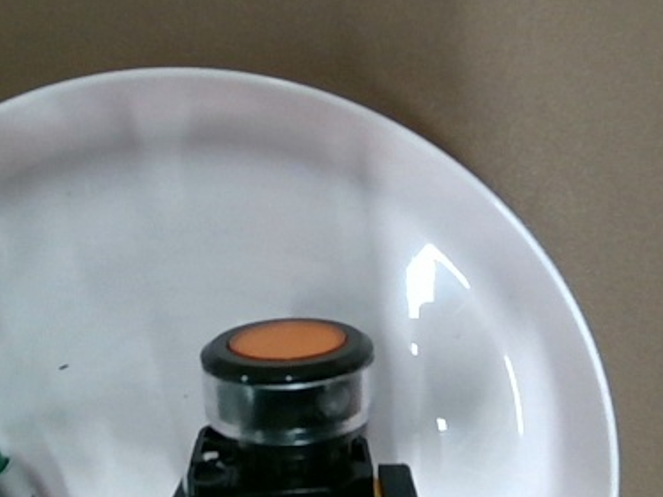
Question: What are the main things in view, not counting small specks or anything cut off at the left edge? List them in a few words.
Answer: a plate, a push button, a brown surface

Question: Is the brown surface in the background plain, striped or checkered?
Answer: plain

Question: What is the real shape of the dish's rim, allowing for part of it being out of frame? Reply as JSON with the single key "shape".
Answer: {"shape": "round"}

Question: How much distance separates the camera from the pale pink plate @ (218,195)? Reply in plain English.
Answer: Along the camera's viewing axis, the pale pink plate @ (218,195) is 152 millimetres out.

